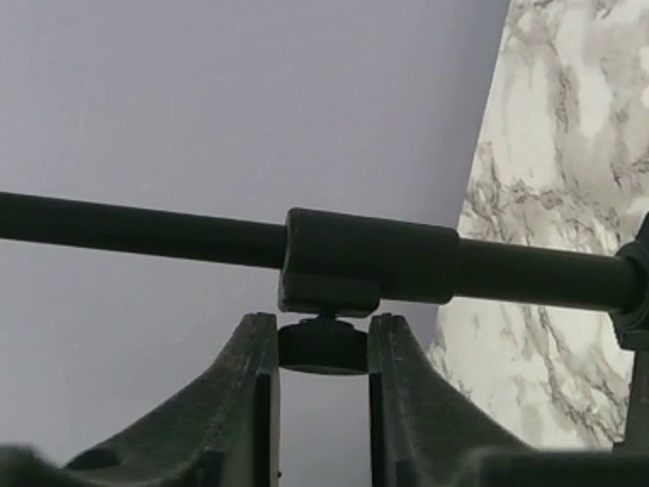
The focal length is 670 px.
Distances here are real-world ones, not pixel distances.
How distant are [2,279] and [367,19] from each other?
0.37 m

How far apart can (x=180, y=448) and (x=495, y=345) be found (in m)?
0.37

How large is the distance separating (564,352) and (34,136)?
426 mm

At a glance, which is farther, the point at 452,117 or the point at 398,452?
the point at 452,117

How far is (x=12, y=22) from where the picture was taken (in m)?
0.51

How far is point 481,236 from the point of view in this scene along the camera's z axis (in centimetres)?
47.2

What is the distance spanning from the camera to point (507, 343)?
406 millimetres

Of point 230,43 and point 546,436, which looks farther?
point 230,43

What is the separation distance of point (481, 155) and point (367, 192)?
108 mm

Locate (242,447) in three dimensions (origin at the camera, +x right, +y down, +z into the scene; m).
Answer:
(-0.009, 0.024, 0.078)

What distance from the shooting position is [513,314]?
0.40 meters

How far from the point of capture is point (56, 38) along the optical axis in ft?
1.67

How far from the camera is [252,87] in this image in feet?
1.74

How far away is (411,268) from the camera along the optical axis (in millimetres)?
148

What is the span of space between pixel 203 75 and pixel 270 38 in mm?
60

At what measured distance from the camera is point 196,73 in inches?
20.62

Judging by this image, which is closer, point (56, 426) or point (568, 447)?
point (568, 447)

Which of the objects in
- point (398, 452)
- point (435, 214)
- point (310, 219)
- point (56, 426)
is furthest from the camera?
point (56, 426)

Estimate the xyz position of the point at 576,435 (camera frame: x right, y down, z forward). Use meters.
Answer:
(0.120, 0.091, 0.311)

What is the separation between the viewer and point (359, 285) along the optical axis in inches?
5.78

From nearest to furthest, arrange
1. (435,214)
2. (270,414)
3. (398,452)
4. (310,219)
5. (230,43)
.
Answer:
(398,452)
(270,414)
(310,219)
(230,43)
(435,214)

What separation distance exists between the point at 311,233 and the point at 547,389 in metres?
0.25

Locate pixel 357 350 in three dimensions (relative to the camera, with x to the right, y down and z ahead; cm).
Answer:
(0.7, 2.3, 14.4)
